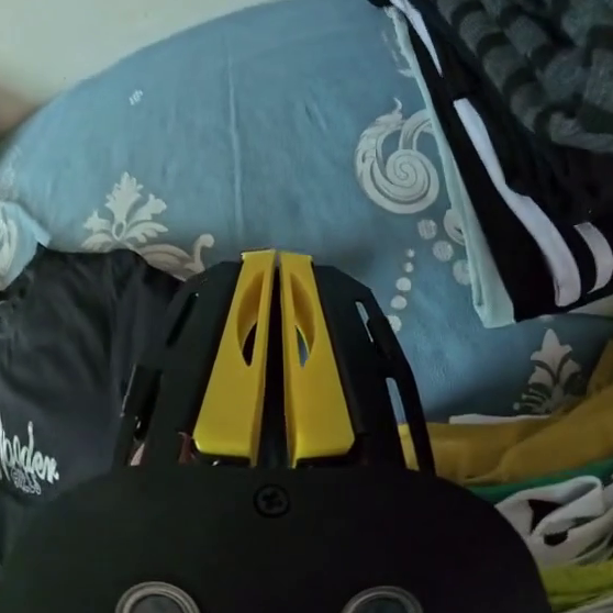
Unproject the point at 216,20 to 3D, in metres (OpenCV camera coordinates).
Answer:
(-0.141, -0.474, 0.356)

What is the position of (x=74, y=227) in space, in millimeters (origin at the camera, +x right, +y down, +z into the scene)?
(-338, -105, 358)

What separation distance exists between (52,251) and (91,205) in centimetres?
9.0

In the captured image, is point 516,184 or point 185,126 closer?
point 516,184

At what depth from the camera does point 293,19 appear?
1.061 feet

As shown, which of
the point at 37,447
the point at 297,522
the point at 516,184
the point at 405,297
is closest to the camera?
the point at 297,522

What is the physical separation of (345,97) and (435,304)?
0.242 m

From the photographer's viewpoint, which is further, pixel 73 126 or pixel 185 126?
pixel 73 126

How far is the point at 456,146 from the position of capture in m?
0.221

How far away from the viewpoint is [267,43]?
1.063 ft

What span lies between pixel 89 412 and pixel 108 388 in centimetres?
4.9

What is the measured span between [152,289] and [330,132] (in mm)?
252

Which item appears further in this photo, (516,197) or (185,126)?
(185,126)

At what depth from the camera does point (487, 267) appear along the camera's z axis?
0.210 meters

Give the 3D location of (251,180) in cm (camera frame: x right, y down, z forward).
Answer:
(-5.8, -13.2, 30.3)

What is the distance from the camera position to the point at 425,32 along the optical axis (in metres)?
0.200

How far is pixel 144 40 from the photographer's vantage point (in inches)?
15.40

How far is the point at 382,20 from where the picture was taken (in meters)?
0.296

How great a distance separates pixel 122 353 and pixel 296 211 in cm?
23.8

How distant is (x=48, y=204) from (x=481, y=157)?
60.1 cm

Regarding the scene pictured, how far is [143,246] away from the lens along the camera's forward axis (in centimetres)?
32.4

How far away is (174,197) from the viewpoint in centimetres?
32.2

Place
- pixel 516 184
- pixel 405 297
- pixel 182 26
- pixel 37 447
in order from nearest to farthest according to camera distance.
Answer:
pixel 516 184 → pixel 405 297 → pixel 37 447 → pixel 182 26
